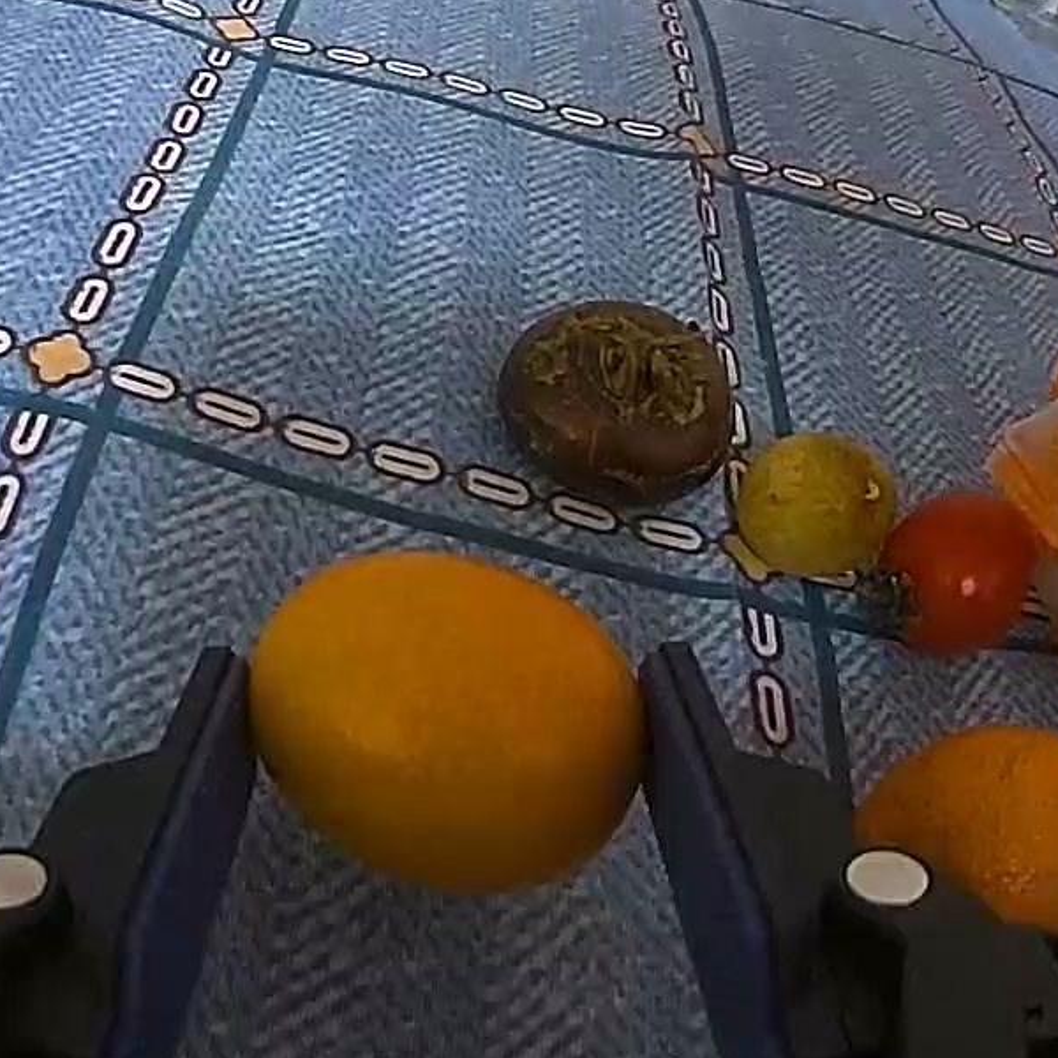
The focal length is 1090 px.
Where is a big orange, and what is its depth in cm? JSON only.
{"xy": [450, 723], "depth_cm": 10.3}
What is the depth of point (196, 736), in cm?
9.6
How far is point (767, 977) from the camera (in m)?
0.07
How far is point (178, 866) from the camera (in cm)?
8.0
